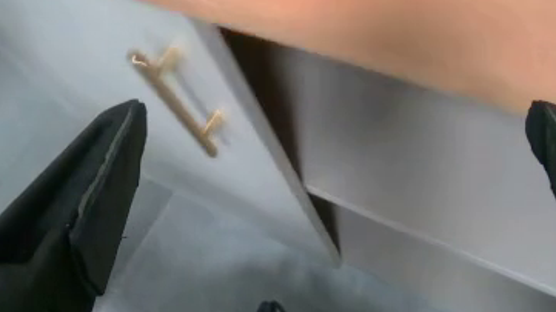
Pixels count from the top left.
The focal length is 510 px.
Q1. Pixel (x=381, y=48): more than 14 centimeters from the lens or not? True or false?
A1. true

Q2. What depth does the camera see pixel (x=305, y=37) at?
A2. 24.1 centimeters

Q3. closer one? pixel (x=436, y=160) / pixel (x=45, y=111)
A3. pixel (x=436, y=160)

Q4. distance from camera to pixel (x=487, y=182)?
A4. 54.3 centimeters

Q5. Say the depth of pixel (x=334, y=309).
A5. 95.1 centimeters

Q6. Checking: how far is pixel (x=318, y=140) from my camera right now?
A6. 61.6 centimeters

